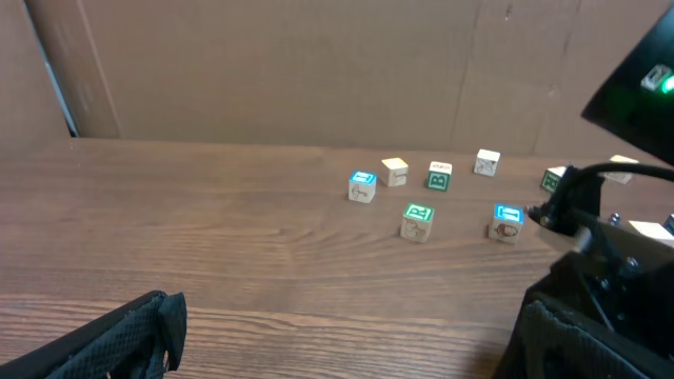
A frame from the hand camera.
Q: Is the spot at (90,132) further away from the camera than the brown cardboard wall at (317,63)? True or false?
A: True
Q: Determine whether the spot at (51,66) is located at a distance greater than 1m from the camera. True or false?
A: False
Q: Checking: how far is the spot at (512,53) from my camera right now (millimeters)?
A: Close to 535mm.
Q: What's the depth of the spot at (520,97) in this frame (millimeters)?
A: It's roughly 568mm from the lens.
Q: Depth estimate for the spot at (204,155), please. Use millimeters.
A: Depth: 586mm.
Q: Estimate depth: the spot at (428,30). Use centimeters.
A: Maybe 53.1cm.
